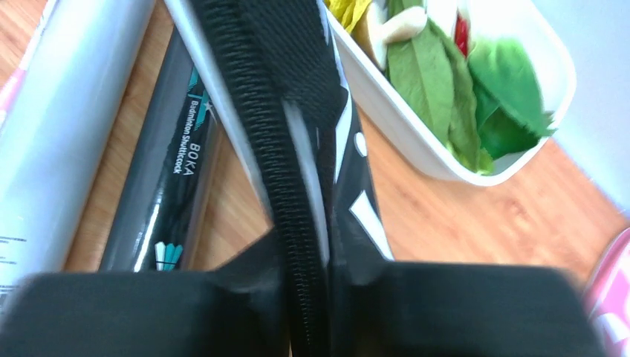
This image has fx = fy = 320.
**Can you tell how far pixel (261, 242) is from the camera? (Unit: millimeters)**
100

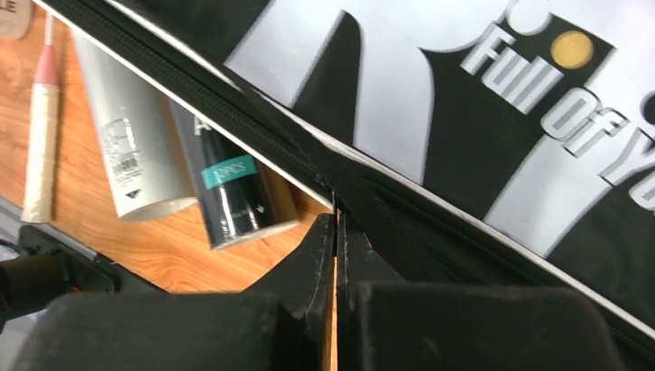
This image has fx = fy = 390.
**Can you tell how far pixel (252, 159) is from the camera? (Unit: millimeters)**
264

